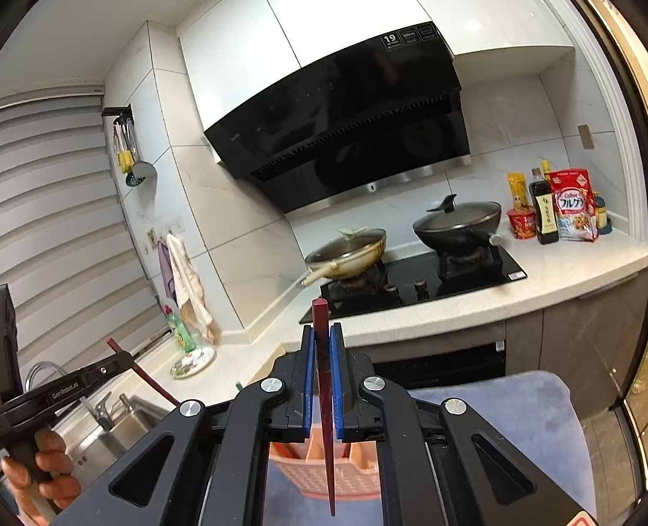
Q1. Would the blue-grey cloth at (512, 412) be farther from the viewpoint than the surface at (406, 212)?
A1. No.

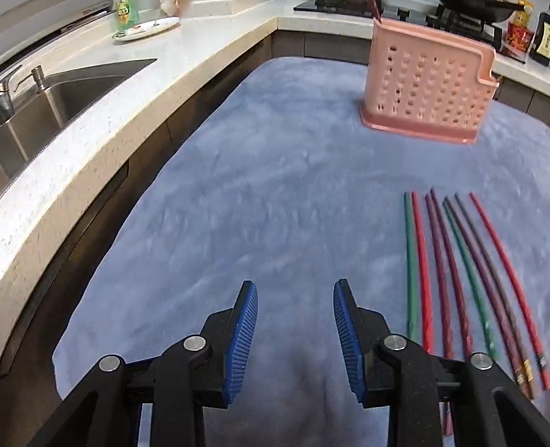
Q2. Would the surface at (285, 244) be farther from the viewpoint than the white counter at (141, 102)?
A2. No.

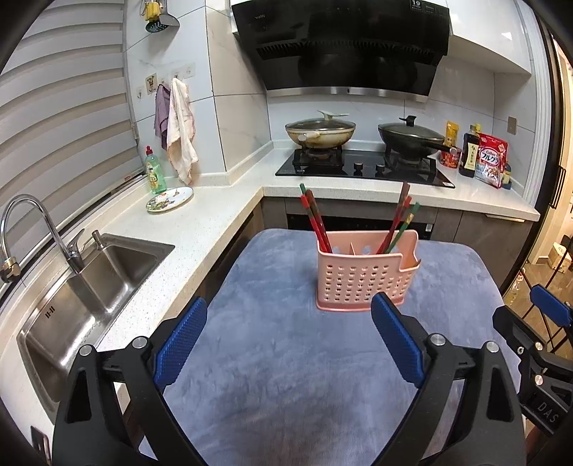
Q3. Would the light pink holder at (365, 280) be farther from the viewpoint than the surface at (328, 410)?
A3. Yes.

